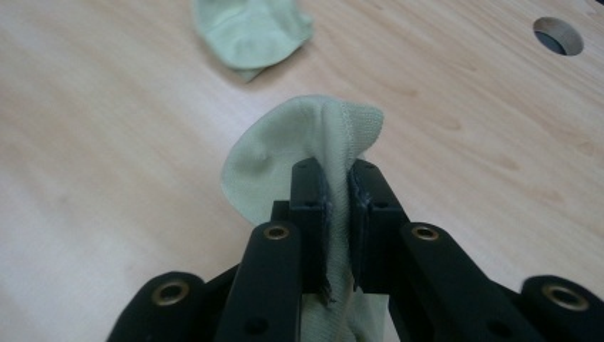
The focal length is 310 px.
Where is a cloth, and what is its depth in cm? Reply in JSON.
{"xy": [252, 32], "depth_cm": 23.0}
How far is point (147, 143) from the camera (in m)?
0.200
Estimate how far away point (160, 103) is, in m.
0.213
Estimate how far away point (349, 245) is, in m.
0.088
